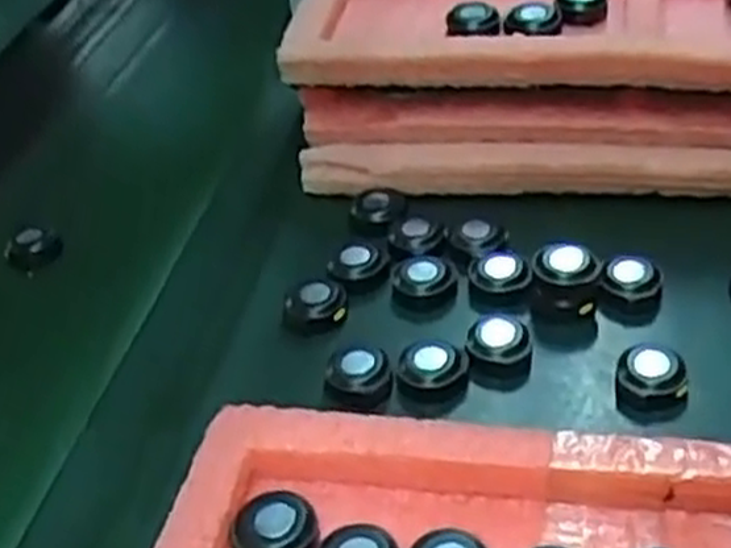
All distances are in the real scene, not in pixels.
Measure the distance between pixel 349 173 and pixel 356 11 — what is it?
10.4 centimetres

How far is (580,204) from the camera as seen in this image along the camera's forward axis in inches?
20.95

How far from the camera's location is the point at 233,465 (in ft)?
1.230

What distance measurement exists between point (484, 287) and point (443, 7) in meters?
0.193

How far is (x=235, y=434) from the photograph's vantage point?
38.5 cm

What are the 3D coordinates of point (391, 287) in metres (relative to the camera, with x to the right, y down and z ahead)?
(0.013, 0.007, 0.486)

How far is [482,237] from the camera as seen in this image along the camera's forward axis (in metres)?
0.507

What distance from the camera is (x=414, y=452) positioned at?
36.9 cm

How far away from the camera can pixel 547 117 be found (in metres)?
0.525

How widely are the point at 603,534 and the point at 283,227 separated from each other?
25.3 centimetres

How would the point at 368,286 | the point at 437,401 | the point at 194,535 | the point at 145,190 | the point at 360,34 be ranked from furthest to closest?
1. the point at 145,190
2. the point at 360,34
3. the point at 368,286
4. the point at 437,401
5. the point at 194,535

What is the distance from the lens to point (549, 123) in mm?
524

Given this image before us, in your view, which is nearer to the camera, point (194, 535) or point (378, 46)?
point (194, 535)

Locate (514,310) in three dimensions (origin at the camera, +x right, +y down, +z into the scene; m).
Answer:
(0.070, 0.017, 0.476)

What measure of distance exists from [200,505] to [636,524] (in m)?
0.155

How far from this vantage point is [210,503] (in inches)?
14.23

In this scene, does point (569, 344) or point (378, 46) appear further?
point (378, 46)

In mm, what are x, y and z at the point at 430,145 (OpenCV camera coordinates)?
(35, -69, 540)

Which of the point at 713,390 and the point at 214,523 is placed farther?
the point at 713,390

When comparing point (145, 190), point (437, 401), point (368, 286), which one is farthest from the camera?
point (145, 190)

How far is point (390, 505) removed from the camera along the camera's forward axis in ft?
1.226

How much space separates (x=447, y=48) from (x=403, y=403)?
0.195 m

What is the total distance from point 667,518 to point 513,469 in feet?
0.185
